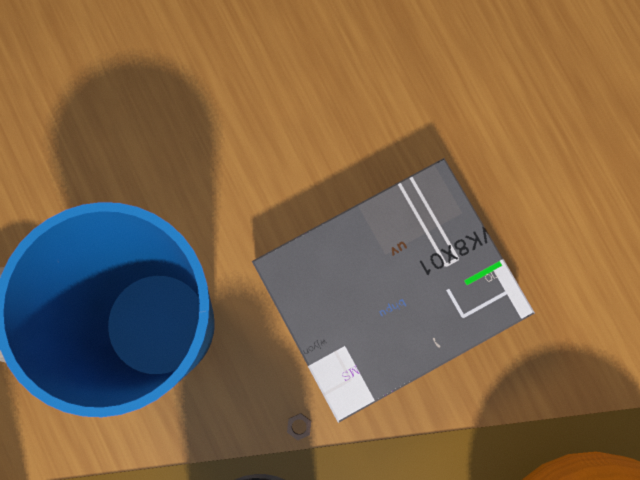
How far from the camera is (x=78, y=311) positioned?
331 mm

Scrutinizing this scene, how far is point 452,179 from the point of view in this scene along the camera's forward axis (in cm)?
34.8

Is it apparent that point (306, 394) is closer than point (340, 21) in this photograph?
Yes

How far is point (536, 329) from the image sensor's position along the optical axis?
0.37 metres

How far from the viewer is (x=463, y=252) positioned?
1.127 feet

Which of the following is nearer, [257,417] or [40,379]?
[40,379]

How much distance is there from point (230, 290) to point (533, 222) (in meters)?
0.14

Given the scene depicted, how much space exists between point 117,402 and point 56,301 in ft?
0.18

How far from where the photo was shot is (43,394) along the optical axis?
0.876 feet

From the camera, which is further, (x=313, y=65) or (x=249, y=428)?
(x=313, y=65)

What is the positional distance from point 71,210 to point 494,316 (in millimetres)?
168

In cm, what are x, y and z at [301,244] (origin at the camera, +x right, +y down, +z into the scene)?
(-0.7, 0.2, 34.4)

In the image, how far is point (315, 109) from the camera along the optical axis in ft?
1.25

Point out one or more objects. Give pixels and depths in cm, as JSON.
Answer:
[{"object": "nut", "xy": [292, 432], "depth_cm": 35.5}, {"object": "cup", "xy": [103, 310], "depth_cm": 35.6}]

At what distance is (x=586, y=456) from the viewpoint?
1.033ft

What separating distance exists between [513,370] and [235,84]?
176 mm

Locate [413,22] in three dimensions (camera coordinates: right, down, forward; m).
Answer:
(0.043, -0.099, 0.389)

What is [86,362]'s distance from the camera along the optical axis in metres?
0.32
